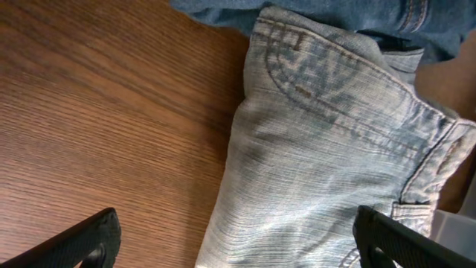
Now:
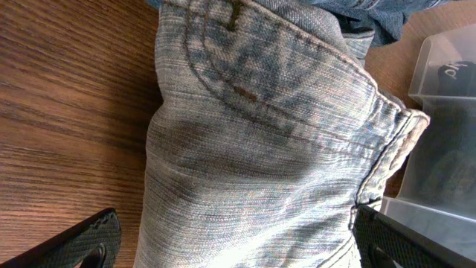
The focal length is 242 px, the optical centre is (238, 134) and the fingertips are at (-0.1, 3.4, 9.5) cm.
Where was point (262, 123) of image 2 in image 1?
[314, 112]
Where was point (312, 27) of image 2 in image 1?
[354, 48]
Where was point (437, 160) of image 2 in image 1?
out of view
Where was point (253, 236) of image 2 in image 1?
[301, 200]
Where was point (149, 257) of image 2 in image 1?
[227, 199]
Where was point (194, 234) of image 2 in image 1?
[259, 186]
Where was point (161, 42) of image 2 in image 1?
[250, 57]
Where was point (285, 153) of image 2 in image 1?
[329, 136]
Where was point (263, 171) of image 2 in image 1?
[312, 147]
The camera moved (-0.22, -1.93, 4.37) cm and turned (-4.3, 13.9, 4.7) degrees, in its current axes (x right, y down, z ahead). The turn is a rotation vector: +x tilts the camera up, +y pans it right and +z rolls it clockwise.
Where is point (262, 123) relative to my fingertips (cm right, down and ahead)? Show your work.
Match in image 1: (314, 112)
Lens distortion: small
Without the rotation = (314, 112) rotated by (4.3, -13.9, -4.7) degrees = (251, 91)
Disparity in y = 91 - 123 = -32 px
Pixels from centre = 91 - 134 = -43 px
Depth = (focal length · move down - pixels from centre · move ahead) / disparity = (242 · (-1.93) - (-43) · 4.37) / (-32) = (-467.06 - (-187.91)) / (-32) = -279.15 / (-32) = 8.7 cm
Right of the camera = (x - centre x) · depth / focal length = (262 - 238) · 8.7 / 242 = 0.9 cm
Down from the camera = (y - centre y) · depth / focal length = (123 - 134) · 8.7 / 242 = -0.4 cm
From the fingertips = (right, down, depth) - fingertips = (0.9, -0.4, 8.7) - (-0.1, 3.4, 9.5) = (1.0, -3.8, -0.8) cm
If I closed now, would that point be between the fingertips? no
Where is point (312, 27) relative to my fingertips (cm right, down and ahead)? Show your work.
Match in image 1: (354, 48)
Lens distortion: small
Without the rotation = (354, 48) rotated by (4.3, -13.9, -4.7) degrees = (283, 28)
Disparity in x = 283 - 312 = -29 px
Pixels from centre = 283 - 238 = 45 px
Depth = (focal length · move right - pixels from centre · move ahead) / disparity = (242 · (-0.22) - 45 · 4.37) / (-29) = (-53.24 - 196.65) / (-29) = -249.89 / (-29) = 8.6 cm
Right of the camera = (x - centre x) · depth / focal length = (312 - 238) · 8.6 / 242 = 2.6 cm
Down from the camera = (y - centre y) · depth / focal length = (27 - 134) · 8.6 / 242 = -3.8 cm
From the fingertips = (right, down, depth) - fingertips = (2.6, -3.8, 8.6) - (-0.1, 3.4, 9.5) = (2.7, -7.2, -0.9) cm
If I closed now, would that point be between the fingertips? no
